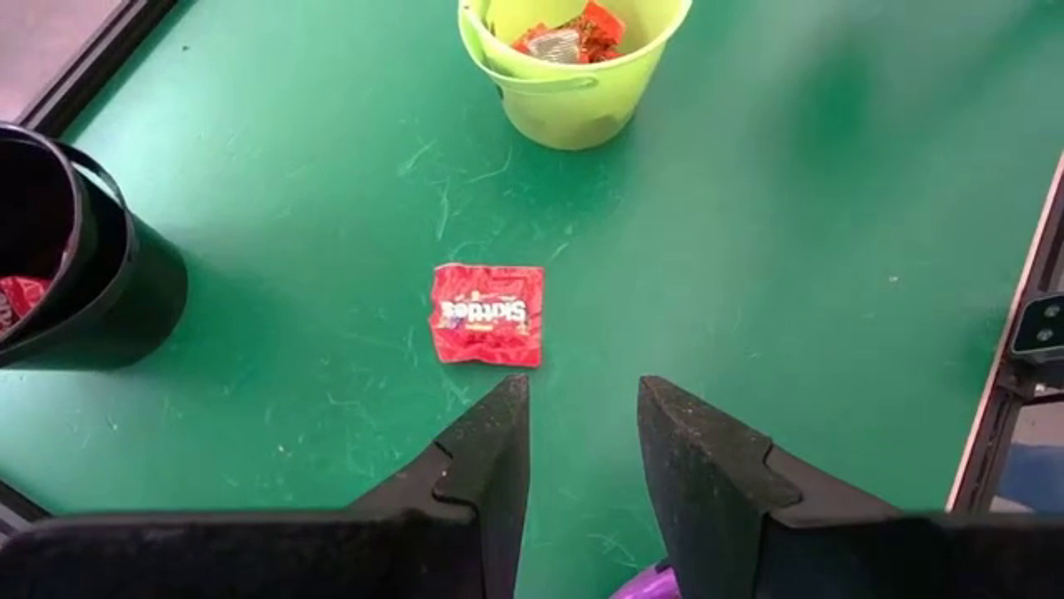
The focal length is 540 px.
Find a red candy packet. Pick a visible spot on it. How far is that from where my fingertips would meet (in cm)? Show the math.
Where the fingertips would meet: at (586, 399), depth ≈ 11.0 cm
Red candy packet: at (486, 321), depth ≈ 37.7 cm
Forward = object depth - fingertip depth = 37.7 - 11.0 = 26.7 cm
Right of the fingertips ≈ -4.5 cm
Down from the fingertips ≈ -0.7 cm
Total distance = √(forward² + right² + down²) = √(26.7² + (-4.5)² + (-0.7)²) = 27.1 cm
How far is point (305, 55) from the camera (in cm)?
45.4
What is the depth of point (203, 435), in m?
0.372
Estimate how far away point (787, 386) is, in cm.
37.1
